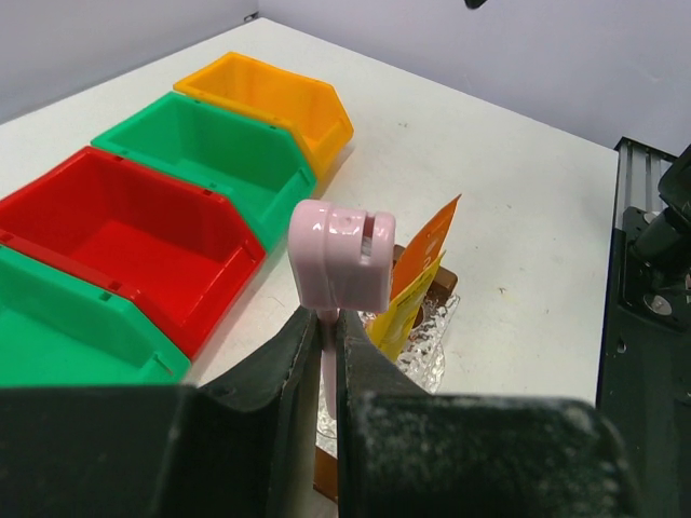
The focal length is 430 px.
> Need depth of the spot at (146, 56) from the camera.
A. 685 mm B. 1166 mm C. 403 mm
A. 685 mm
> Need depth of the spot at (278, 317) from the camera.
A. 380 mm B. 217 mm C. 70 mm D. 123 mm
A. 380 mm
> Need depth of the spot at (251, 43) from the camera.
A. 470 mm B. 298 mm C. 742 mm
C. 742 mm
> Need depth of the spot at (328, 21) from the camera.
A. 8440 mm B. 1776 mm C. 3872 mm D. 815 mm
D. 815 mm
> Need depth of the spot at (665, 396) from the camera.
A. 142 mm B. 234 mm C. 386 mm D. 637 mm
C. 386 mm
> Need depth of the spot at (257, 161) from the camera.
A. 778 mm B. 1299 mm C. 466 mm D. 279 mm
C. 466 mm
